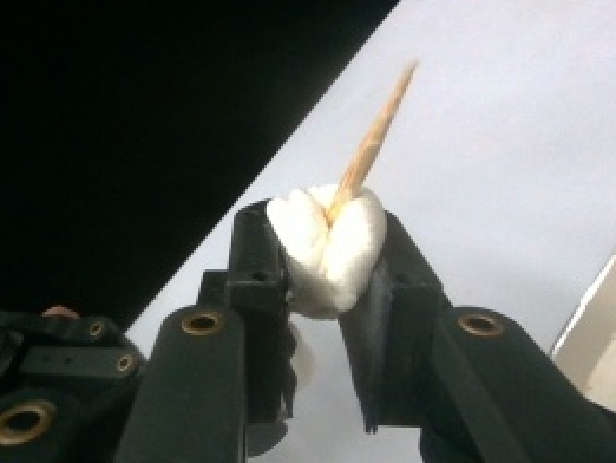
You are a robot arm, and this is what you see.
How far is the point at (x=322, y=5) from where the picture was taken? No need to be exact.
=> around 101 centimeters
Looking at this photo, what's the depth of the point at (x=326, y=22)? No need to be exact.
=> around 103 centimeters
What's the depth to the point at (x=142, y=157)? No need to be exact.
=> around 94 centimeters
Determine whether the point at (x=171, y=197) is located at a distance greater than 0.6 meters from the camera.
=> yes
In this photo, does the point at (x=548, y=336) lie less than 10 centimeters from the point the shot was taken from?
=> no
